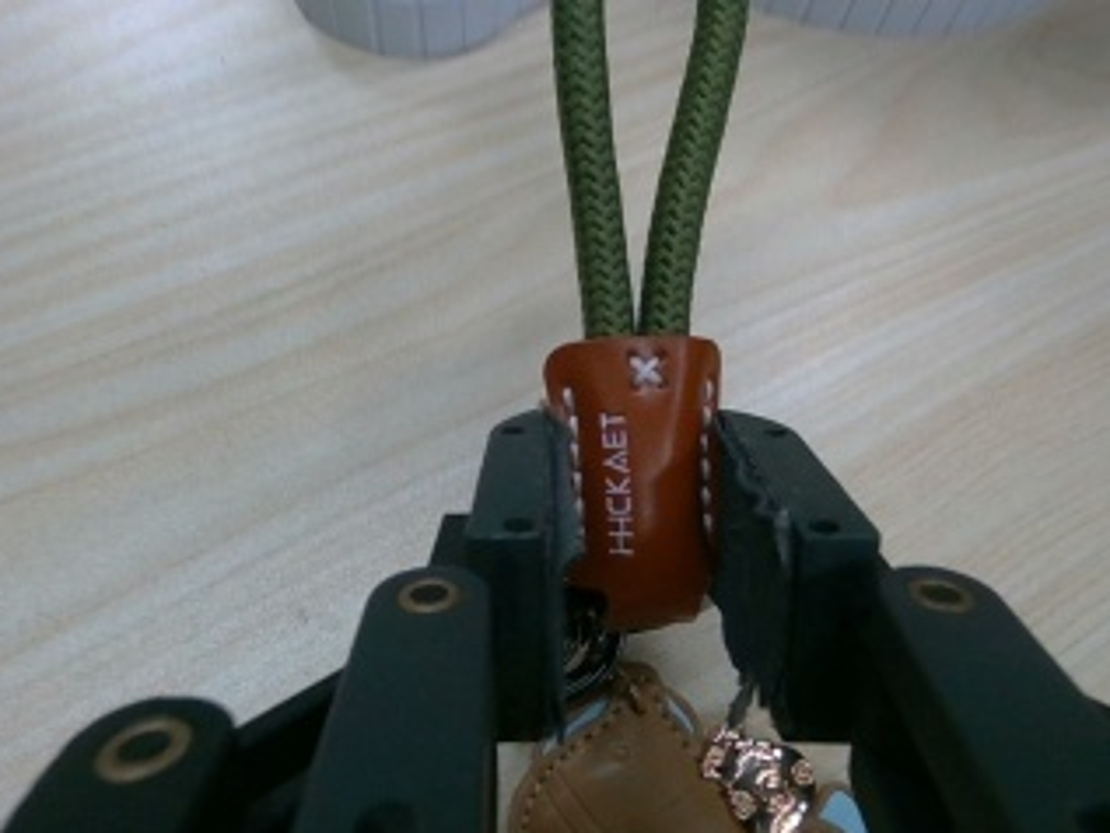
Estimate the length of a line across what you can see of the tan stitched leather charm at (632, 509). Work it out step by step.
Physical size ~ 3.4 cm
Opposite edges: (632, 337), (632, 628)
Size in pixels = 628 - 337 = 291 px
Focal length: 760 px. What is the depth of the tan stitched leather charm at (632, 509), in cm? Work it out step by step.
Depth = focal length * physical size / size in pixels = 760 * 3.4 / 291 = 8.9 cm
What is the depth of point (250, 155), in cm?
16.1
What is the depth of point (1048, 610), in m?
0.134
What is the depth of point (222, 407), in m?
0.139
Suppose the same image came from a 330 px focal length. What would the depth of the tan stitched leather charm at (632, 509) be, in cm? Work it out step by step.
Depth = focal length * physical size / size in pixels = 330 * 3.4 / 291 = 3.9 cm
